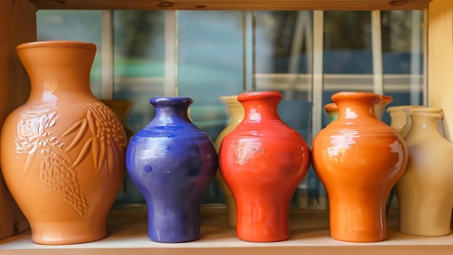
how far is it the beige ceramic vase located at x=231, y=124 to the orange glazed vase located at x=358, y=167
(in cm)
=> 25.5 cm
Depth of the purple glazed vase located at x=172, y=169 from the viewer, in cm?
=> 100.3 cm
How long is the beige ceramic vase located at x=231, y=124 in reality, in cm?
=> 21.5 cm
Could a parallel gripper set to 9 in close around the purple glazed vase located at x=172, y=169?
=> Yes
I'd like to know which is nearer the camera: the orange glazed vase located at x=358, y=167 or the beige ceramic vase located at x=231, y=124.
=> The orange glazed vase
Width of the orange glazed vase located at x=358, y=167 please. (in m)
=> 0.134 m
